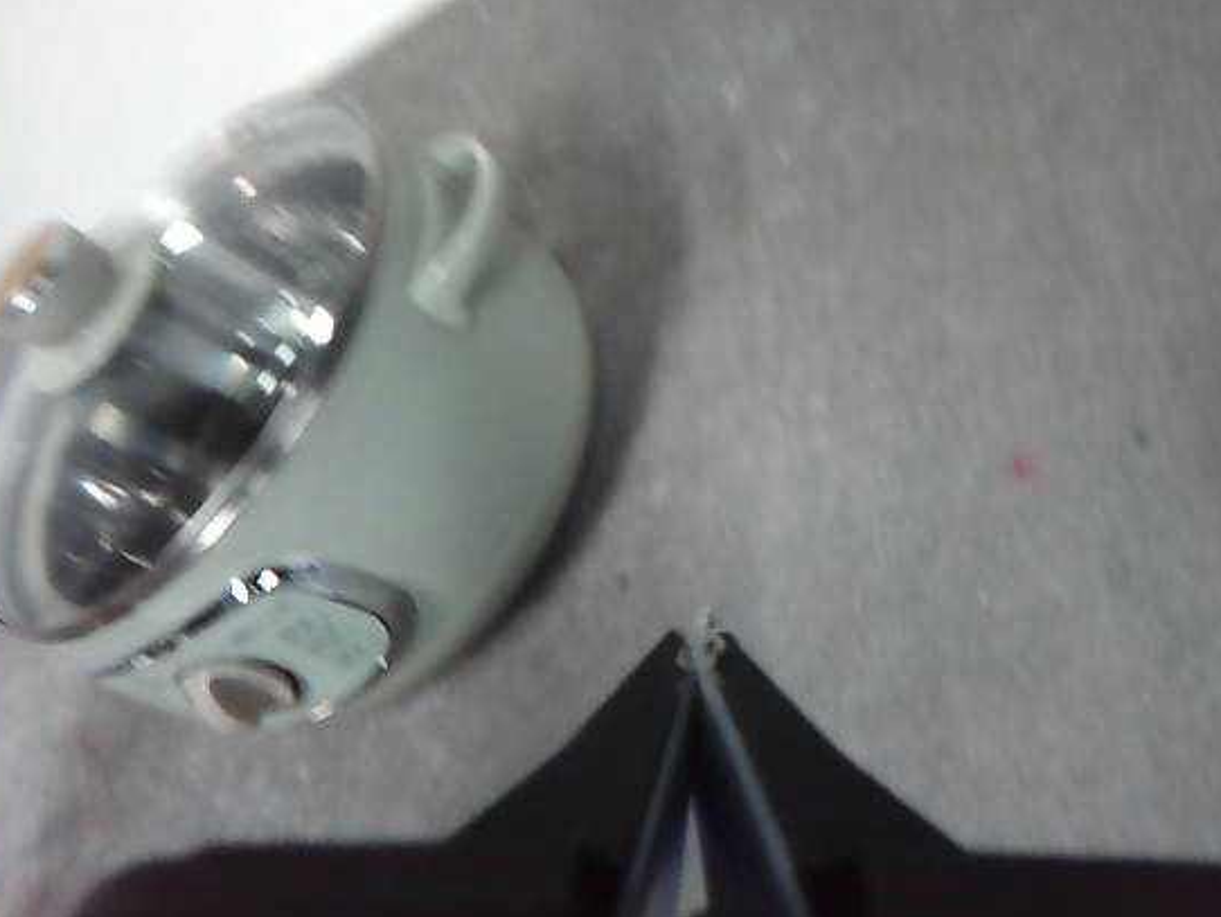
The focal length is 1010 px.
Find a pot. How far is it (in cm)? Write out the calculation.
Pixel: (397, 481)
Edge pixels: (198, 720), (355, 114)
Size in the image = √((355 − 198)² + (720 − 114)²) = 626 px
Actual size ≈ 22.9 cm
Depth = focal length × actual size ÷ size in the image = 1010 × 22.9 ÷ 626 = 36.9 cm
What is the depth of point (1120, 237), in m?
0.34
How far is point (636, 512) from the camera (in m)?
0.41
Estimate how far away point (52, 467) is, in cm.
42.9
